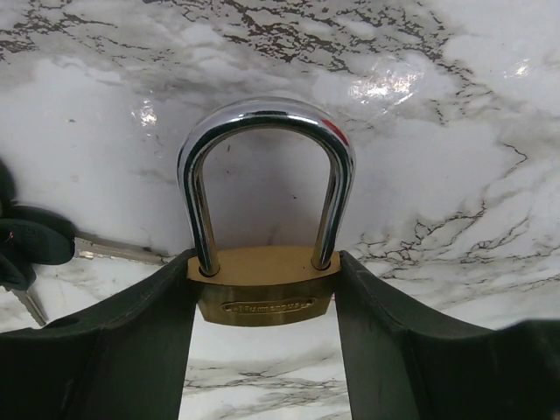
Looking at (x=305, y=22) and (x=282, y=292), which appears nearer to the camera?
(x=305, y=22)

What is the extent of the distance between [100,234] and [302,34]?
10.8cm

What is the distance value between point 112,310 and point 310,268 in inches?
2.76

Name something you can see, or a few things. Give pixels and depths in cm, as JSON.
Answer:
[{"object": "marble table", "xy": [455, 157], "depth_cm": 13.1}, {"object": "key blade", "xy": [115, 252], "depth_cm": 14.6}, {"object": "padlock", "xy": [264, 302], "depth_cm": 12.5}]

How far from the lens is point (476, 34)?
104 millimetres

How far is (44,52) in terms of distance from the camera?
0.318 ft

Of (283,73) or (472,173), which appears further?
(472,173)

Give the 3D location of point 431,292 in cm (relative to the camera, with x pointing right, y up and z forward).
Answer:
(8.0, -4.2, 18.4)

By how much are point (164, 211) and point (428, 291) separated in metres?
0.140

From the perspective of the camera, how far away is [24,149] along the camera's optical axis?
0.375 feet

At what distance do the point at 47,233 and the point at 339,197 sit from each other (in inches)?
4.39

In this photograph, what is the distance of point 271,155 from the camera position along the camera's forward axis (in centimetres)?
12.4

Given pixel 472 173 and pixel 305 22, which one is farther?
pixel 472 173

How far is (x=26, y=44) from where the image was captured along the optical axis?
9.5 cm

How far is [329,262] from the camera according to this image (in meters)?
0.130

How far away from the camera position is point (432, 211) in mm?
147

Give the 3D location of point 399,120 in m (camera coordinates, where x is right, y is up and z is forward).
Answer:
(0.041, 0.033, 0.119)

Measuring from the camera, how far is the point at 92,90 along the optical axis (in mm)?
104
